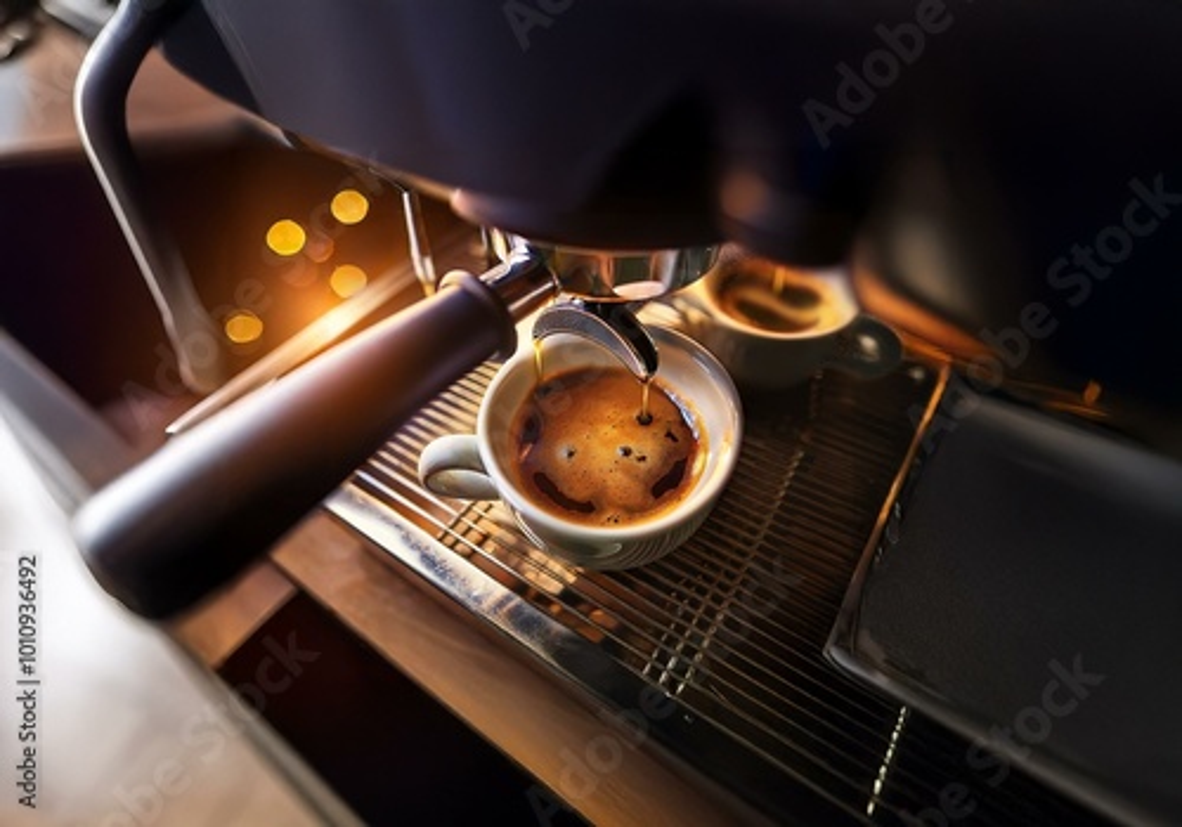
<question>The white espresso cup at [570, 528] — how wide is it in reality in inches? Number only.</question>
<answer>2.4</answer>
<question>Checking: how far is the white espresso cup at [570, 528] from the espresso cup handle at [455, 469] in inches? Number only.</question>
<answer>1.6</answer>
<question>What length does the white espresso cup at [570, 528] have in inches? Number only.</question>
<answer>3.4</answer>
